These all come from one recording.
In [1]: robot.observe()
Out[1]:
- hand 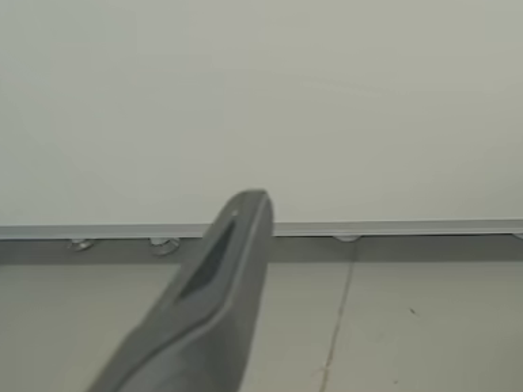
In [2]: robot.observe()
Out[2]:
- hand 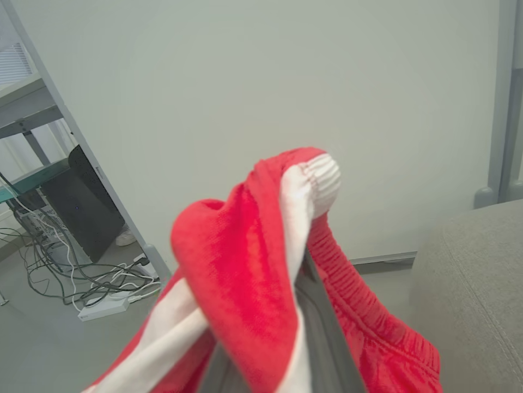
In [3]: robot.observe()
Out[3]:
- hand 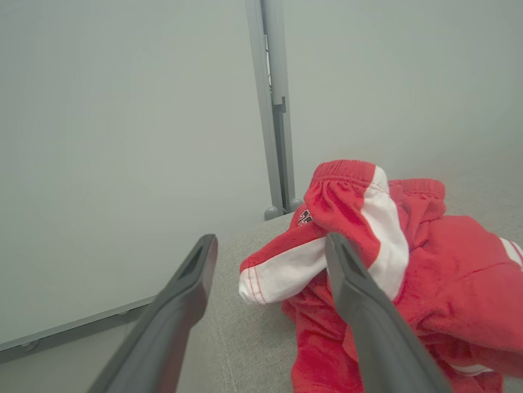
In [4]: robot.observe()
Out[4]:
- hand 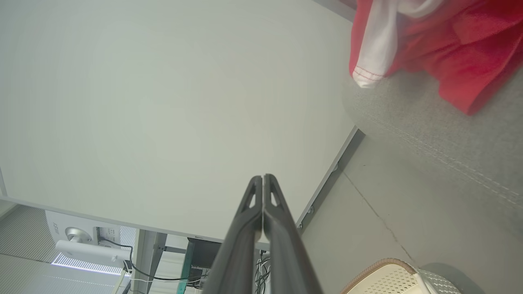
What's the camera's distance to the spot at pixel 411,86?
21.4 cm
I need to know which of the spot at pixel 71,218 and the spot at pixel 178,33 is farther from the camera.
the spot at pixel 71,218
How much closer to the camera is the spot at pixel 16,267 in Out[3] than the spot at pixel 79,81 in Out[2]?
10.8 cm
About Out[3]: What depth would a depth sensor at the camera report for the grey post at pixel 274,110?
64.8 cm
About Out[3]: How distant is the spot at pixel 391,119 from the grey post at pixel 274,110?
34.6 cm
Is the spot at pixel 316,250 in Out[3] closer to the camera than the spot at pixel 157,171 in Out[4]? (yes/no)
yes
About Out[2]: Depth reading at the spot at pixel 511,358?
20.2 cm
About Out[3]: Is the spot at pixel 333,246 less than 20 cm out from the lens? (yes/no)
yes
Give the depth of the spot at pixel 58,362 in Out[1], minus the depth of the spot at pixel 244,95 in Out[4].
16.5 cm
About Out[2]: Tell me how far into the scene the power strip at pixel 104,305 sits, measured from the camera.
102.6 cm
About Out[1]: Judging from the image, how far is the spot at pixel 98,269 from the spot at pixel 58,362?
16.1 cm
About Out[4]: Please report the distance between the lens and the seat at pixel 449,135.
17.5 cm
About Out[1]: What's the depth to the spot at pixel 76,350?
82.9 cm
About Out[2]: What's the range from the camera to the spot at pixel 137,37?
60.9 cm
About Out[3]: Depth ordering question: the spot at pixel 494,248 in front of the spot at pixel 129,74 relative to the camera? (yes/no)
yes
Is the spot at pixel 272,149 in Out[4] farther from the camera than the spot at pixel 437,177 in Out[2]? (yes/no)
yes
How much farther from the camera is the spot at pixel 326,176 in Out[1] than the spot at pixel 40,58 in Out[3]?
29.6 cm
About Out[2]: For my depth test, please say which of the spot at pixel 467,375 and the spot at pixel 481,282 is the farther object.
the spot at pixel 481,282
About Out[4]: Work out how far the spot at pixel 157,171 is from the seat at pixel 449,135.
79.5 cm
